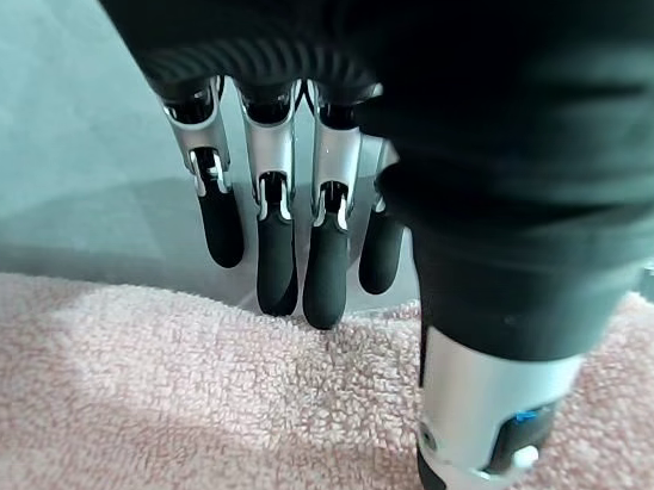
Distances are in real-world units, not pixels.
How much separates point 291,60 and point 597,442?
0.362 feet

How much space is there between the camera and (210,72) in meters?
0.086

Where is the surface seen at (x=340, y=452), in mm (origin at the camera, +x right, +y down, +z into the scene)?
(4, 56, 95)

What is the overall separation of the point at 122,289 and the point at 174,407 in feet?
0.186

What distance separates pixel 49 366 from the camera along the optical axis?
10.8 centimetres

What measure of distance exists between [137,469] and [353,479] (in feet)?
0.181

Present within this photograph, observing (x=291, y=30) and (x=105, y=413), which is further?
(x=105, y=413)

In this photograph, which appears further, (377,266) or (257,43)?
(377,266)

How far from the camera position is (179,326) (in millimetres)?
129

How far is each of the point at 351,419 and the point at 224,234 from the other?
0.078m

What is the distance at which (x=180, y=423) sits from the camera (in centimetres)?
10.0

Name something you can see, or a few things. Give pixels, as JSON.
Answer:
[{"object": "pink cloth", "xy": [176, 413]}]

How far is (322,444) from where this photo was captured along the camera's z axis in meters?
0.097

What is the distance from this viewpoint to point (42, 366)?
108 millimetres

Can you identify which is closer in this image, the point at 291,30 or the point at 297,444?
the point at 291,30

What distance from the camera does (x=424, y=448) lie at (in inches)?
3.26

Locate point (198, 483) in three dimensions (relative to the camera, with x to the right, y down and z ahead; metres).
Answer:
(-0.032, 0.060, 0.089)

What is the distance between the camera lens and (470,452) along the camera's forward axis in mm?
80
